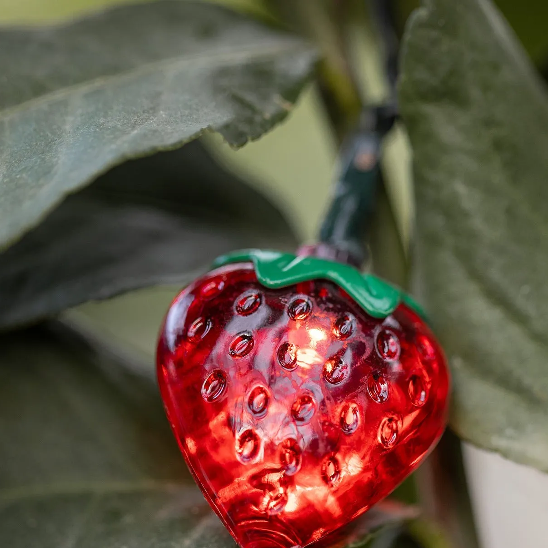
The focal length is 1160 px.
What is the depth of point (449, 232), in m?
0.131
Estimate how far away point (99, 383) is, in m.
0.146
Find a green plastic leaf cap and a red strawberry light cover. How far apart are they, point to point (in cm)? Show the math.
Green plastic leaf cap: at (323, 269), depth ≈ 11.8 cm
Red strawberry light cover: at (299, 395), depth ≈ 11.2 cm
Gap across the image ≈ 1.3 cm
Depth gap = 11.8 - 11.2 = 0.6 cm
Straight-line distance = √(gap across the image² + depth gap²) = √(1.3² + 0.6²) = 1.4 cm
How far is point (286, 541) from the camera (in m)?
0.114
